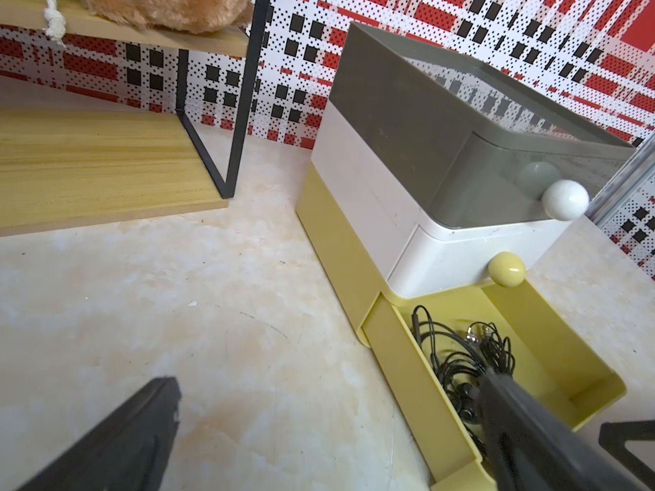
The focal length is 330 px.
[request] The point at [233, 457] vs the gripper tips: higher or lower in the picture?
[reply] Lower.
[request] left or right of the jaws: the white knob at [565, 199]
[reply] Right.
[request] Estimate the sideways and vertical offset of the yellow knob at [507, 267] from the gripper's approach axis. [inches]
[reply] 6.0 inches to the right and 3.0 inches down.
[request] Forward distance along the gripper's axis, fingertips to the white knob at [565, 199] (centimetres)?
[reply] About 15.0 centimetres.
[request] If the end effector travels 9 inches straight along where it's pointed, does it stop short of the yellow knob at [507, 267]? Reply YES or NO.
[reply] NO.
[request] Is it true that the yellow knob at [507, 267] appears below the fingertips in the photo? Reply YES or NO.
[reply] NO.
